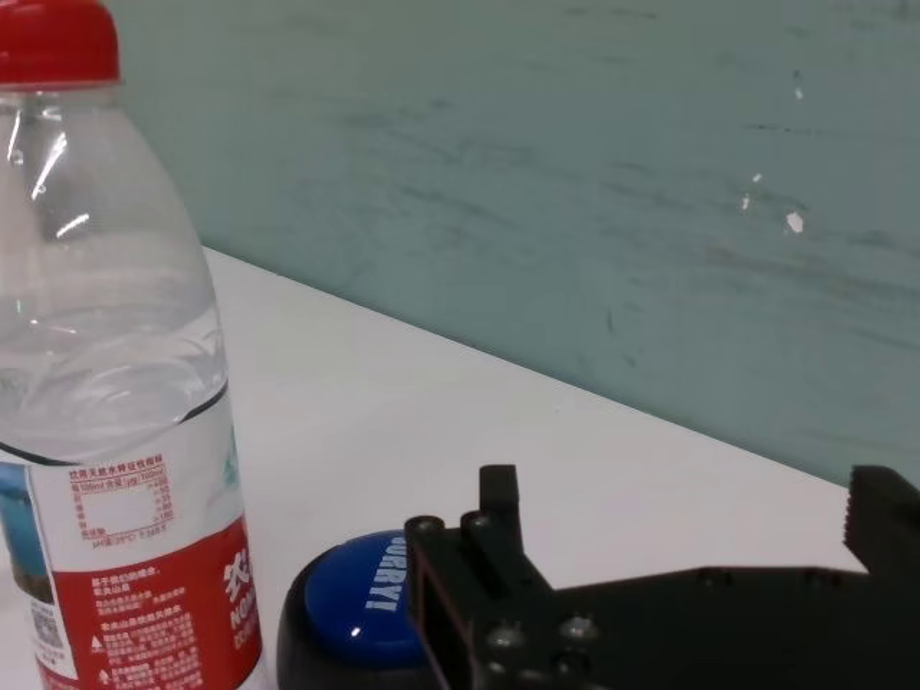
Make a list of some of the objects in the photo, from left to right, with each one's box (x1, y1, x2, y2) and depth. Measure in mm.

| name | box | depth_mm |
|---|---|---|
| plastic water bottle | [0, 0, 270, 690] | 219 |
| blue push button | [305, 530, 426, 668] | 294 |

